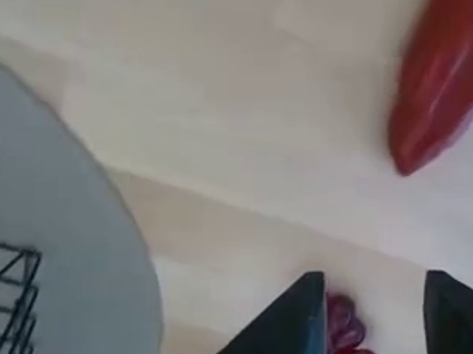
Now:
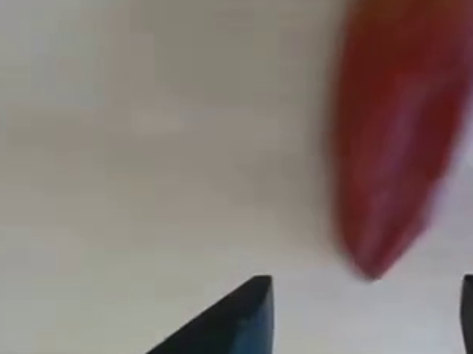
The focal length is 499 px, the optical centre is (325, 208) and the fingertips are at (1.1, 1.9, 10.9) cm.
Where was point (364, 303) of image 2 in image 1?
[388, 197]
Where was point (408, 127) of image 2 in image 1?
[459, 67]
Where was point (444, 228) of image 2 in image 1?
[462, 153]
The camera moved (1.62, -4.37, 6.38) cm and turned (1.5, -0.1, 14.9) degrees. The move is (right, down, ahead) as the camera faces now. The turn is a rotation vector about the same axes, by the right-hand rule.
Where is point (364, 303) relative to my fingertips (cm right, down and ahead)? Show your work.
Same point in image 1: (388, 197)
Lens distortion: small
Without the rotation = (388, 197) rotated by (-1.5, 0.1, -14.9) degrees = (386, 194)
Parallax in y = 194 − 303 = -109 px
Pixels from centre = 194 − 208 = -14 px
Depth = (focal length × move down − pixels from centre × move ahead) / parallax = (499 × (-4.37) − (-14) × 6.38) / (-109) = (-2180.63 − (-89.32)) / (-109) = -2091.31 / (-109) = 19.2 cm
Right of the camera = (x − centre x) × depth / focal length = (364 − 325) × 19.2 / 499 = 1.5 cm
Down from the camera = (y − centre y) × depth / focal length = (303 − 208) × 19.2 / 499 = 3.7 cm
Offset = (right, down, depth) − fingertips = (1.5, 3.7, 19.2) − (1.1, 1.9, 10.9) = (0.4, 1.8, 8.3) cm
Is that point where the fingertips would close? no
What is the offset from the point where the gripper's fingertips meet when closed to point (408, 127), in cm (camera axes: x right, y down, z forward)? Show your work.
Same point in image 1: (459, 67)
Lens distortion: small
Without the rotation = (459, 67) rotated by (-1.5, 0.1, -14.9) degrees = (420, 51)
Parallax in y = 51 − 127 = -76 px
Pixels from centre = 51 − 208 = -157 px
Depth = (focal length × move down − pixels from centre × move ahead) / parallax = (499 × (-4.37) − (-157) × 6.38) / (-76) = (-2180.63 − (-1001.66)) / (-76) = -1178.97 / (-76) = 15.5 cm
Right of the camera = (x − centre x) × depth / focal length = (408 − 325) × 15.5 / 499 = 2.6 cm
Down from the camera = (y − centre y) × depth / focal length = (127 − 208) × 15.5 / 499 = -2.5 cm
Offset = (right, down, depth) − fingertips = (2.6, -2.5, 15.5) − (1.1, 1.9, 10.9) = (1.5, -4.4, 4.6) cm
Is that point where the fingertips would close? no
